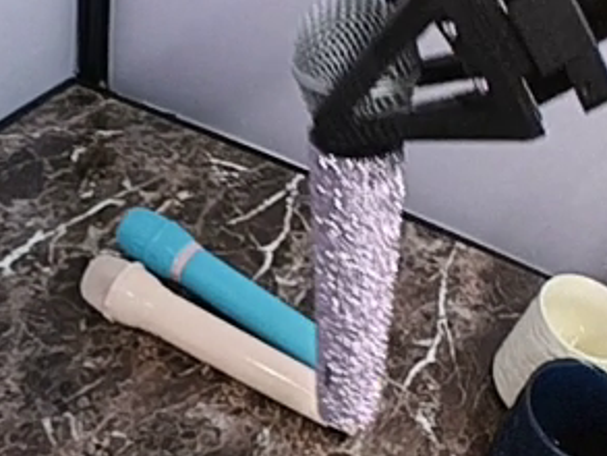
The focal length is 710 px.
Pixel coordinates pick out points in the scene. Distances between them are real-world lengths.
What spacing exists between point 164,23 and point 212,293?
0.40 metres

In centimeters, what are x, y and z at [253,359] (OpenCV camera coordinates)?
(-3.4, 9.2, 49.6)

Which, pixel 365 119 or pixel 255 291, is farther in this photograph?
pixel 255 291

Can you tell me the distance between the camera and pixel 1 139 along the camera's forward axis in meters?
0.69

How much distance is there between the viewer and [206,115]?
84.9cm

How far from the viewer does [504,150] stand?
0.71 m

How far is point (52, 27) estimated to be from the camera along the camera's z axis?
768 mm

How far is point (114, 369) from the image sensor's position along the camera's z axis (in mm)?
500

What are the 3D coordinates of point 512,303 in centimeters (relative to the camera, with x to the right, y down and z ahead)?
(19.6, 6.9, 64.2)

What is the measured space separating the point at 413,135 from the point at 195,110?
63.0 centimetres

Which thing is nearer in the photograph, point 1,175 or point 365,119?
point 365,119

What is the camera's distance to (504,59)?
0.22 meters

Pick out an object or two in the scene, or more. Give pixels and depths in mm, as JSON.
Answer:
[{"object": "blue microphone", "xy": [214, 285], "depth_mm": 547}, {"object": "beige microphone", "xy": [193, 336], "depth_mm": 504}]

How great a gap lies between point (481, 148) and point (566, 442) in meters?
0.33

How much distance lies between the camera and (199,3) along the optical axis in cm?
76.7

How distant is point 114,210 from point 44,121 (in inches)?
6.66

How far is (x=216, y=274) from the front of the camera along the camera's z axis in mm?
549

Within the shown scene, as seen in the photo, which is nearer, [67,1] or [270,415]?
[270,415]
